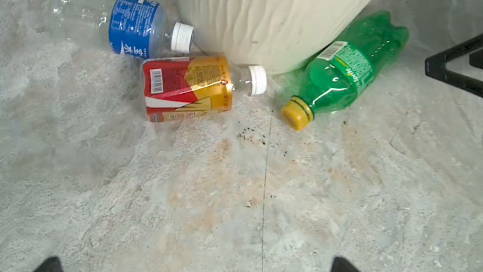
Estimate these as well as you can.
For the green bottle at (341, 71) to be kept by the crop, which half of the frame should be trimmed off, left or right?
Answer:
Left
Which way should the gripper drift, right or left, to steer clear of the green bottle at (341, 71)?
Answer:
Left
